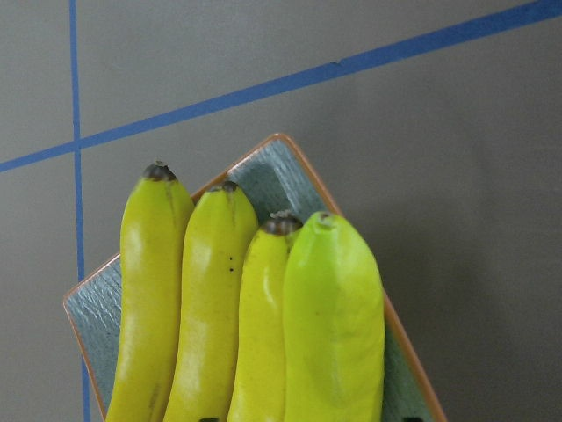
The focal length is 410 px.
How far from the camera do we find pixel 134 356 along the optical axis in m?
0.18

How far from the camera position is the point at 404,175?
220 millimetres

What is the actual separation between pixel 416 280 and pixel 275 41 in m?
0.17

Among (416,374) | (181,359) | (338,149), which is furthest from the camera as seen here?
(338,149)

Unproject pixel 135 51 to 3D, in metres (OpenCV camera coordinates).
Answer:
(-0.122, -0.135, 0.341)

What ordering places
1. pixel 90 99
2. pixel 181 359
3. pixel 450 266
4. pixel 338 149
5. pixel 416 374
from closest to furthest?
pixel 416 374 → pixel 181 359 → pixel 450 266 → pixel 338 149 → pixel 90 99

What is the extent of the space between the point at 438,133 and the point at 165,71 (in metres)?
0.22

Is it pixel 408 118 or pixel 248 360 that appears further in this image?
pixel 408 118

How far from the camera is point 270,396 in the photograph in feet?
0.51

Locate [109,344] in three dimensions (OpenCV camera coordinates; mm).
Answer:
(-110, 84, 260)

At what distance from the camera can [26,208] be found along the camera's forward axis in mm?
439

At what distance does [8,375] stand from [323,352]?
47.8 centimetres

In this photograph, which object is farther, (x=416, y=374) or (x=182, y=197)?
(x=182, y=197)

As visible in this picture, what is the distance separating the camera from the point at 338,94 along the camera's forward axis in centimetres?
24.1

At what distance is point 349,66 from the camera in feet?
0.78

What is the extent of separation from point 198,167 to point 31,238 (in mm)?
251

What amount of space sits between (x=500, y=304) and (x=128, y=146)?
297 millimetres

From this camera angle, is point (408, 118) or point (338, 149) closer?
point (408, 118)

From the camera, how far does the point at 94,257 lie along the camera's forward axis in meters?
0.37

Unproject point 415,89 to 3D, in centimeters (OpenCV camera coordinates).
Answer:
(7.2, -6.6, 21.7)

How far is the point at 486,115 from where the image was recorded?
0.652ft

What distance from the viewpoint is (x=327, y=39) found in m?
0.24

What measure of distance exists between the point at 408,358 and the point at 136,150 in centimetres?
27.1
